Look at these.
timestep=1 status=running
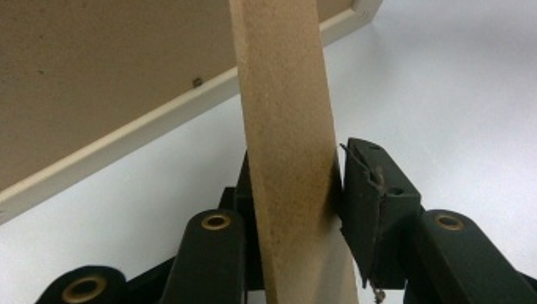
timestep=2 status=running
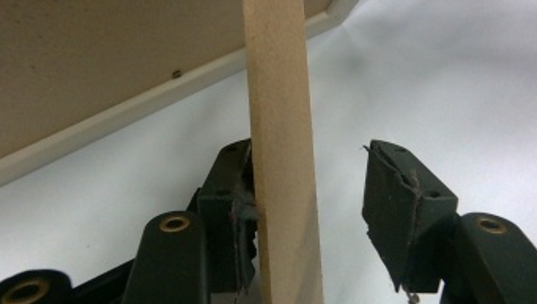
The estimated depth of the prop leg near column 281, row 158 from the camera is eight centimetres.
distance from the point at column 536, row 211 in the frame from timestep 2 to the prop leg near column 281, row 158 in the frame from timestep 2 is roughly seventeen centimetres
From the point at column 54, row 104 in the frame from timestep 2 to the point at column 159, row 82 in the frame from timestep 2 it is five centimetres.
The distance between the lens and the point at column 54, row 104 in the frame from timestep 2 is sixteen centimetres.
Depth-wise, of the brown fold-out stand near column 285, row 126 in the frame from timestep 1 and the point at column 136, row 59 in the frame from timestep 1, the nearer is the brown fold-out stand near column 285, row 126 in the frame from timestep 1.
